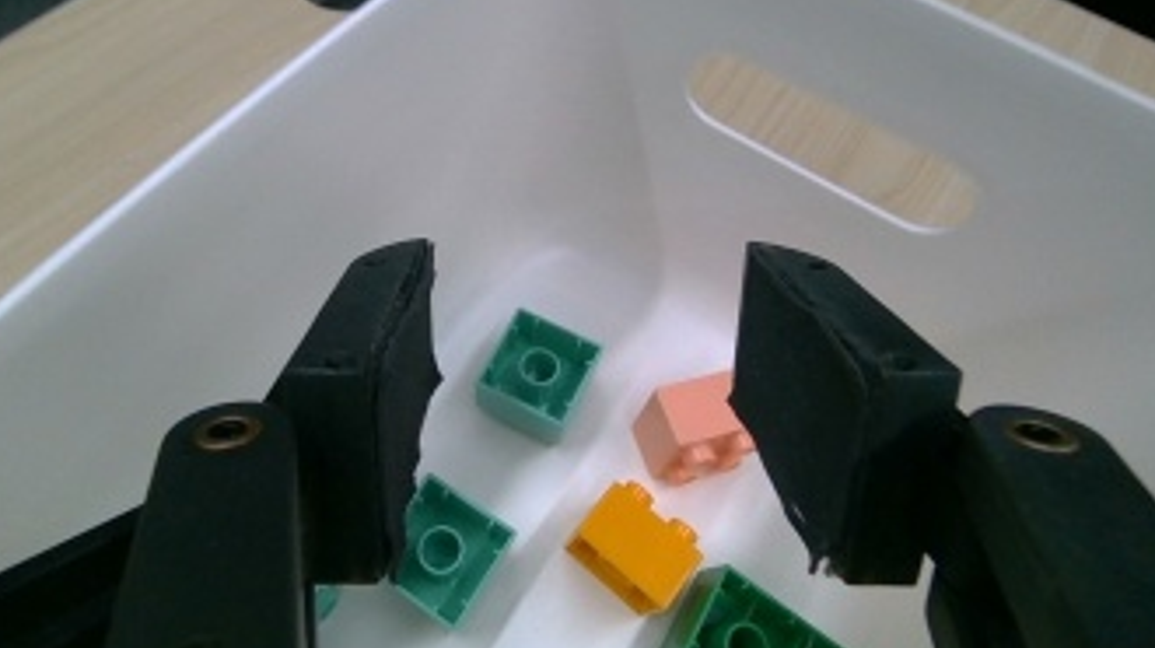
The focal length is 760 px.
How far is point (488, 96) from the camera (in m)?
0.21
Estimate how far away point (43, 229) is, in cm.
29.1
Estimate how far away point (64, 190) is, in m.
0.30
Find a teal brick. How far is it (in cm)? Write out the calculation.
Pixel: (533, 380)
Endpoints: (511, 426), (561, 326)
Span in pixels = sqrt((561 - 511)^2 + (426 - 326)^2) = 112 px
Actual span: about 3.6 cm
Depth = focal length * actual span / span in pixels = 760 * 3.6 / 112 = 24.4 cm
